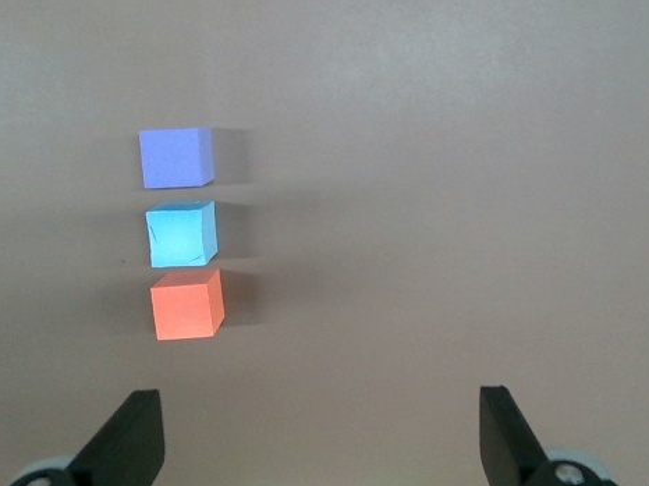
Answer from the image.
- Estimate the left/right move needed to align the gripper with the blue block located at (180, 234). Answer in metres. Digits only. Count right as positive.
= -0.172
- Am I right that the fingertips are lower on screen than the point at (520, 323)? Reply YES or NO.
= YES
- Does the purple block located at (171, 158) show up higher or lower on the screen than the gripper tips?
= higher
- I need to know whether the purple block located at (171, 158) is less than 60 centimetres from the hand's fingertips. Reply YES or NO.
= YES
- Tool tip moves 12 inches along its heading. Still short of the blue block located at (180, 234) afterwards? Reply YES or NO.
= YES
